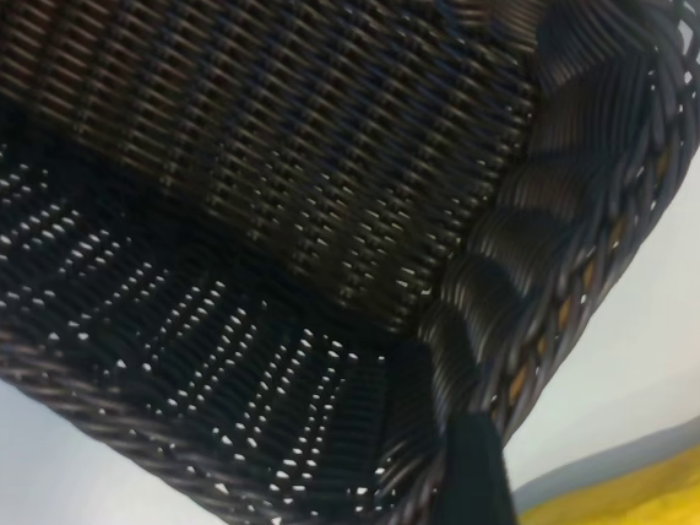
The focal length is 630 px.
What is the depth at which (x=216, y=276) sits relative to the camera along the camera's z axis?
0.833 ft

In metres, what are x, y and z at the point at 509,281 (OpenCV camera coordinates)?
(0.048, 0.006, 0.188)

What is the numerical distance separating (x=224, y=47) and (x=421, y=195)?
0.320ft

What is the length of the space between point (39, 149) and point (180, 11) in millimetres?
82

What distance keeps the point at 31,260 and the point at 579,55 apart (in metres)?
0.195

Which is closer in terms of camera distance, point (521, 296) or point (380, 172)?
point (521, 296)

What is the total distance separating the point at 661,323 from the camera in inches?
9.27

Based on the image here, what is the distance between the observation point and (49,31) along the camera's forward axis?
25.9 centimetres

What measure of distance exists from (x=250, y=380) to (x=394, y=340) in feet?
0.199

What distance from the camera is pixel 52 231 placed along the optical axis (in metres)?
0.237

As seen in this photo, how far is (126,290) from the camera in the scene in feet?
0.756

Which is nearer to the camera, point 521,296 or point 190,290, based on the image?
point 521,296

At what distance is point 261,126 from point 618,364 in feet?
0.542

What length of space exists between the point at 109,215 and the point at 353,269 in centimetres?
10.1

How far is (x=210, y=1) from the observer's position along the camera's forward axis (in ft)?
0.812

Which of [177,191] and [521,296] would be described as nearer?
[521,296]

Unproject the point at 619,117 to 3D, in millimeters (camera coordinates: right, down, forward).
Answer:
(73, -39, 170)

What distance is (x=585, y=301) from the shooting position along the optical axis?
0.159 metres

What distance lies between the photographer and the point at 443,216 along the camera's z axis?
0.796 feet

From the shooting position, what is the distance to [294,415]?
8.62 inches

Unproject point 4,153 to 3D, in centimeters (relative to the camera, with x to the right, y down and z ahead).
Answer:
(-14.0, -4.4, 25.7)
